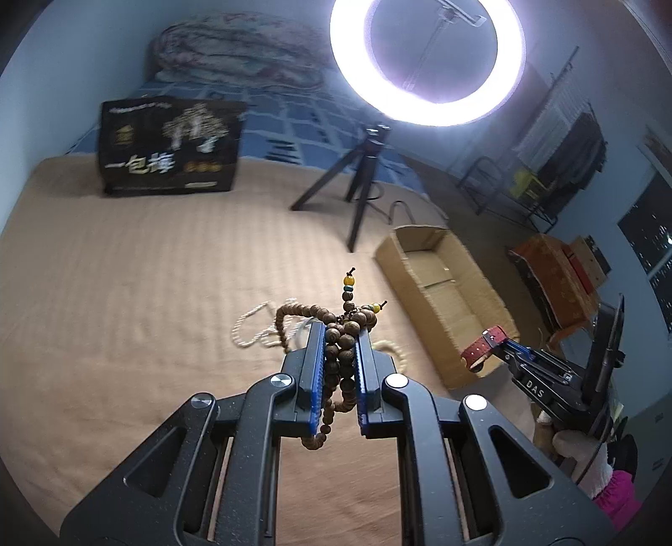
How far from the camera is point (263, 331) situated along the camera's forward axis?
277 millimetres

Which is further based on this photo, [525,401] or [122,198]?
[525,401]

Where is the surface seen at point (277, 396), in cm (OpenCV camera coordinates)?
(-1.8, 3.9, 6.9)

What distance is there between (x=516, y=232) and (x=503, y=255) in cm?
71.1

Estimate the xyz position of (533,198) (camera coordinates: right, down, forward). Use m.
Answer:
(1.766, -0.594, 1.774)

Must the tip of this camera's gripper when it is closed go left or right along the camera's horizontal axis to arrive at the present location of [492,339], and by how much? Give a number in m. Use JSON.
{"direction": "right", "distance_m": 0.151}

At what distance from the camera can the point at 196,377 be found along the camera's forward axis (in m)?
0.214

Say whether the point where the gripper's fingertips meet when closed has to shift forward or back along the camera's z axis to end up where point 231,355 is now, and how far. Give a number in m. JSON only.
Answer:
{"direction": "forward", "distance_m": 0.115}

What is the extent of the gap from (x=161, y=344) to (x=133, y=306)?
0.058 meters

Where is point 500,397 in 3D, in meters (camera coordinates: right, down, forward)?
(0.284, 0.231, 0.341)

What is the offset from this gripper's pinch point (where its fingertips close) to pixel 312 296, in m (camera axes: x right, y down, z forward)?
(-0.031, 0.006, 0.204)

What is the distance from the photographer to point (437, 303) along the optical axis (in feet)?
1.348

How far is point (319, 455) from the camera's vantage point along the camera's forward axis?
212 mm

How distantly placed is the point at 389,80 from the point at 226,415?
0.354m

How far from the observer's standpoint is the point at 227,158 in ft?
1.136

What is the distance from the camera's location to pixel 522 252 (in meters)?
1.403

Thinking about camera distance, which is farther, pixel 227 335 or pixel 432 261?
pixel 432 261

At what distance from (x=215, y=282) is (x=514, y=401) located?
0.533 metres

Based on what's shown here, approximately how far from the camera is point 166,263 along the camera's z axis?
0.273m

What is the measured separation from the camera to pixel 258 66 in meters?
0.730

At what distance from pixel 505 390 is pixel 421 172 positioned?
1.657m

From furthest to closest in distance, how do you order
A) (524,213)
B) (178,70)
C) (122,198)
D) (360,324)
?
(524,213), (178,70), (122,198), (360,324)

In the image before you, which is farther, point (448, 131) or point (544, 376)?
point (448, 131)

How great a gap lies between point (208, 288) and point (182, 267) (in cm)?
4.6

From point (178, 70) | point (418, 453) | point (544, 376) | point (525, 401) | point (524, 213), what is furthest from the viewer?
point (524, 213)

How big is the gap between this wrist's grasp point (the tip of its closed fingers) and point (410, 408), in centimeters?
7.1

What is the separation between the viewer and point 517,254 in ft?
4.720
